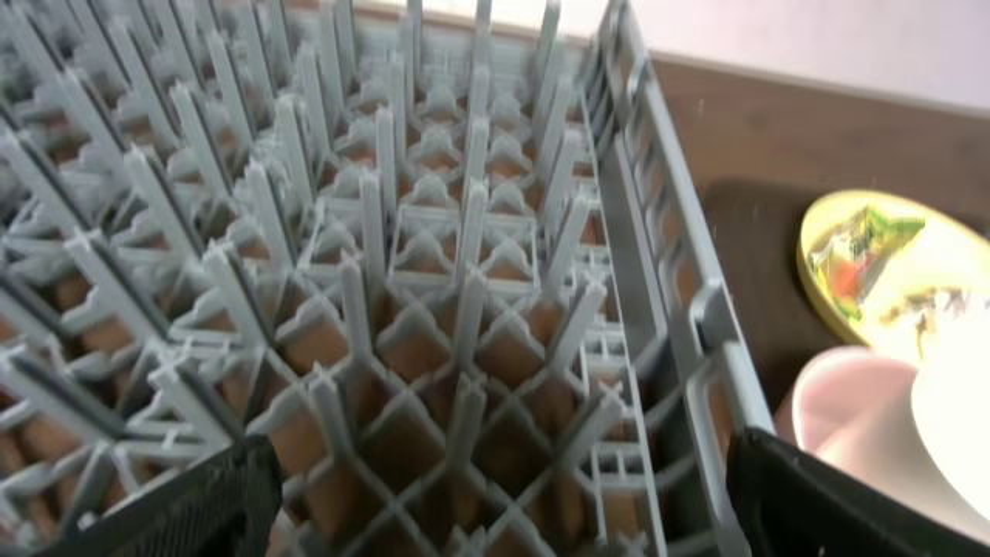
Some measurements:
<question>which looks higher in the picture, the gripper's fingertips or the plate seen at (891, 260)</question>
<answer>the plate seen at (891, 260)</answer>
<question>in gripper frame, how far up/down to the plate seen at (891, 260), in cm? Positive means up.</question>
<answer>-8.3</answer>
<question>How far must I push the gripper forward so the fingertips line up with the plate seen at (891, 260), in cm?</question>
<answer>27.9</answer>
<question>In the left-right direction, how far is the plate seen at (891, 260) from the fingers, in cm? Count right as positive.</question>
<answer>+30.2</answer>
